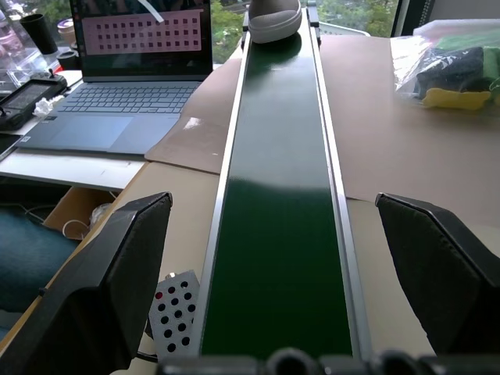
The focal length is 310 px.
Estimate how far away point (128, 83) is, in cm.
66.5
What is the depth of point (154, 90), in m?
0.633
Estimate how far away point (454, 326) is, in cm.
6.7
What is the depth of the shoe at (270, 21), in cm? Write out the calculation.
Real size ≈ 7.1 cm
Edge pixels: (248, 21), (301, 21)
Size in the image = 301 − 248 = 53 px
Distance from the camera = focal length × real size ÷ size in the image = 310 × 7.1 ÷ 53 = 41.5 cm
